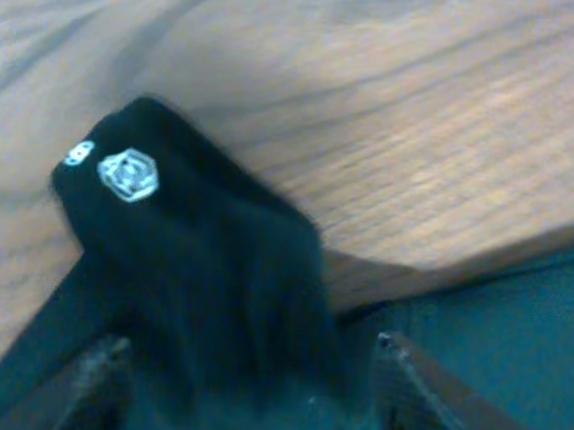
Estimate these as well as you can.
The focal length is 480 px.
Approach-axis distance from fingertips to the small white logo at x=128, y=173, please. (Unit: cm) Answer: 8.4 cm
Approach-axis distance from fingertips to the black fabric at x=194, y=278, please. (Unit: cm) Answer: 5.7 cm
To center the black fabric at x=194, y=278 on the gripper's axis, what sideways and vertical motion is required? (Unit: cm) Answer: left 1.9 cm, down 2.3 cm
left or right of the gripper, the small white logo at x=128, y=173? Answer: left
